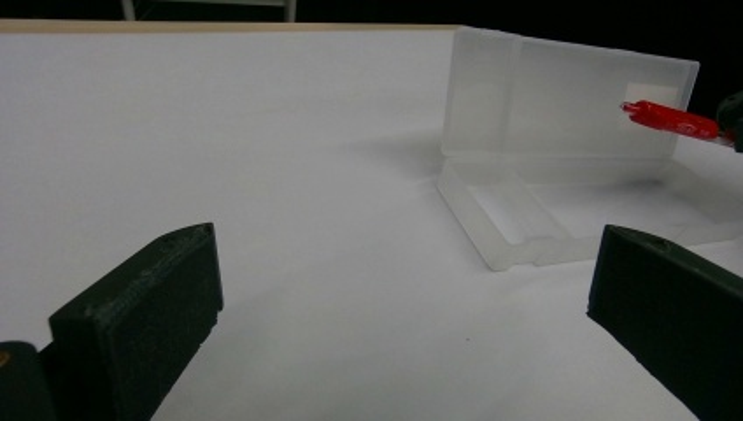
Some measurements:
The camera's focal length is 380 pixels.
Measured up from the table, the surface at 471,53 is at 7.3 cm.
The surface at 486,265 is 0.0 cm above the table.
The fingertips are 6.1 cm off the table.
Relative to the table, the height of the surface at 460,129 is 3.0 cm.
